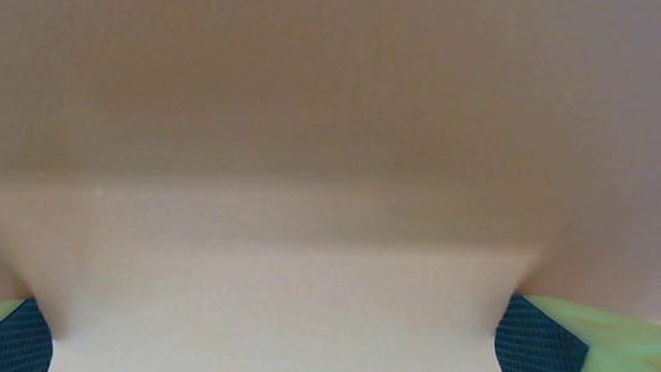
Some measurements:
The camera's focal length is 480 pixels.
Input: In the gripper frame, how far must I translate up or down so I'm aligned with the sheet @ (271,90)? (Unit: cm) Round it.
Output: 5 centimeters up
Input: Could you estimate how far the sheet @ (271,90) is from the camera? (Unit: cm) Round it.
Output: 6 centimeters
